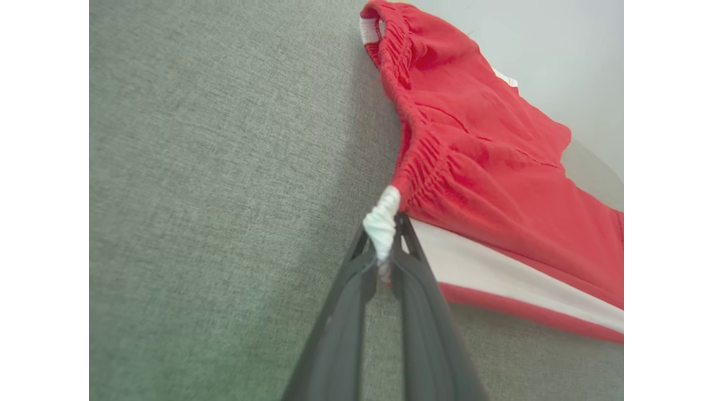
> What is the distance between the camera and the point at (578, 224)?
~236 millimetres
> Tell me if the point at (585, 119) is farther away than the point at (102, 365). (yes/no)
yes
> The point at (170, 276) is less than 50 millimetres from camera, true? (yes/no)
no
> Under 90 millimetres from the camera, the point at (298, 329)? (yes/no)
no
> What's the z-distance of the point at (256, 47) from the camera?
~162 millimetres
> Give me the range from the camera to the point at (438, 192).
~150 millimetres
